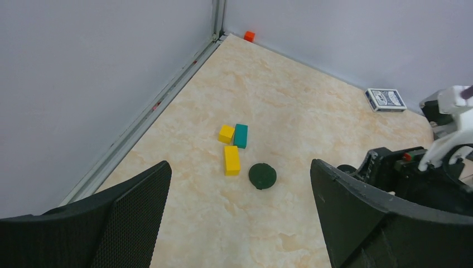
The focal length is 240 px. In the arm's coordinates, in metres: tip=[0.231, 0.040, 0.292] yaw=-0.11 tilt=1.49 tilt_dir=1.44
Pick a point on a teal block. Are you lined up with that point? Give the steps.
Teal block: at (240, 136)
Going straight down, the gripper lands at: (208, 249)
Offset right in the image ≈ 0.048 m
Offset up in the image ≈ 0.207 m
Image right, in the arm's axes = (cos(yaw), sin(yaw)) = (cos(-0.11), sin(-0.11)) = (0.994, -0.110)
Image up, in the arm's axes = (-sin(yaw), cos(yaw)) = (0.110, 0.994)
Move = offset right * image right + offset up * image up = 0.048 * (0.994, -0.110) + 0.207 * (0.110, 0.994) = (0.070, 0.200) m
Goal = tip + move = (0.231, 0.040) + (0.070, 0.200) = (0.301, 0.240) m
Distance to move = sqrt(0.070^2 + 0.200^2) = 0.212 m
Lined up (within 0.02 m)? 0.212 >= 0.02, so no
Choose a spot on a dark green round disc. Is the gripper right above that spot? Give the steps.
Dark green round disc: at (261, 174)
Going straight down, the gripper lands at: (208, 249)
Offset right in the image ≈ 0.089 m
Offset up in the image ≈ 0.131 m
Image right, in the arm's axes = (cos(yaw), sin(yaw)) = (cos(-0.11), sin(-0.11)) = (0.994, -0.110)
Image up, in the arm's axes = (-sin(yaw), cos(yaw)) = (0.110, 0.994)
Move = offset right * image right + offset up * image up = 0.089 * (0.994, -0.110) + 0.131 * (0.110, 0.994) = (0.103, 0.120) m
Goal = tip + move = (0.231, 0.040) + (0.103, 0.120) = (0.334, 0.160) m
Distance to move = sqrt(0.103^2 + 0.120^2) = 0.158 m
Lined up (within 0.02 m)? 0.158 >= 0.02, so no
